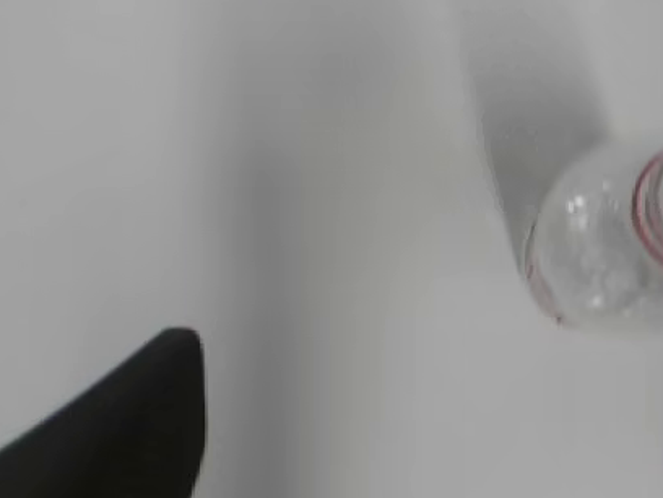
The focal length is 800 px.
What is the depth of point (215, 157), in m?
0.410
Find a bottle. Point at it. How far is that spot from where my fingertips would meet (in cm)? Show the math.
Where the fingertips would meet: pixel (449, 370), depth ≈ 12.0 cm
Bottle: pixel (649, 236), depth ≈ 38.3 cm
Forward = object depth - fingertip depth = 38.3 - 12.0 = 26.3 cm
Right of the fingertips ≈ 10.1 cm
Down from the fingertips ≈ 0.5 cm
Total distance = sqrt(forward^2 + right^2 + down^2) = sqrt(26.3^2 + 10.1^2 + 0.5^2) = 28.2 cm
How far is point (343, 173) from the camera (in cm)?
40.3
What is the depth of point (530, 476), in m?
0.358
